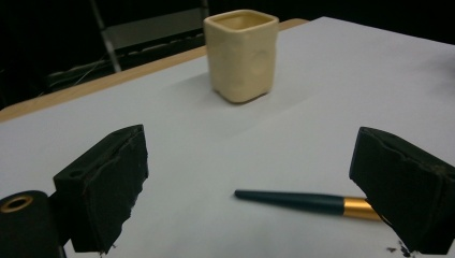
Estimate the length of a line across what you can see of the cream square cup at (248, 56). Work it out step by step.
Physical size ≈ 9.8 cm
Edges: (207, 56), (275, 56)
Apparent size = 275 - 207 = 68 px
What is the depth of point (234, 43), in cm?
29.2
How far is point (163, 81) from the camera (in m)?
0.427
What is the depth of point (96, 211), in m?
0.063
